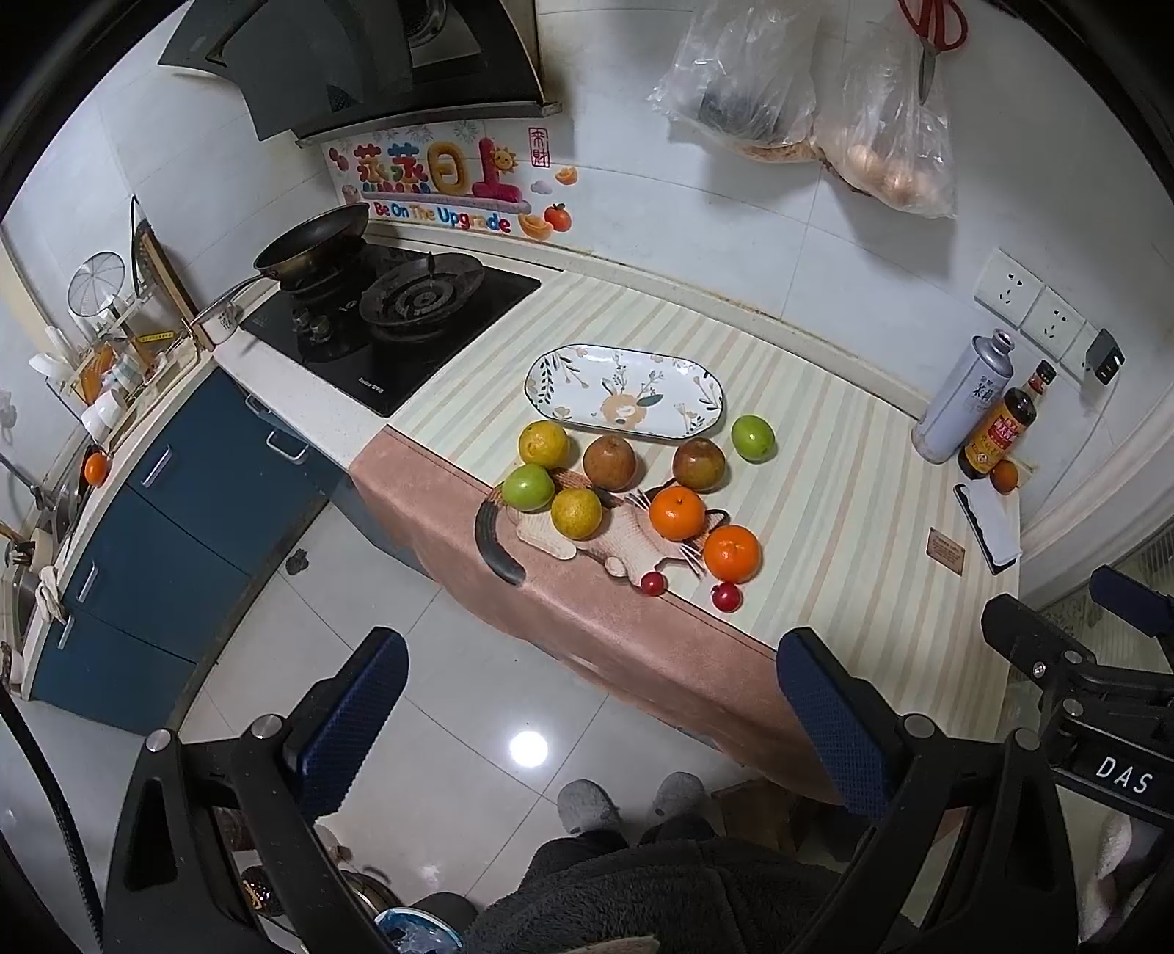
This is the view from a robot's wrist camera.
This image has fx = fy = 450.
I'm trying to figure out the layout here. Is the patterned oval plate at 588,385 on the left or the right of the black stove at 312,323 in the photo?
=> Right
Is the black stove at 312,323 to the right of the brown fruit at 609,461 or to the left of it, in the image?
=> Left
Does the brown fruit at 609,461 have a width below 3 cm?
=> No
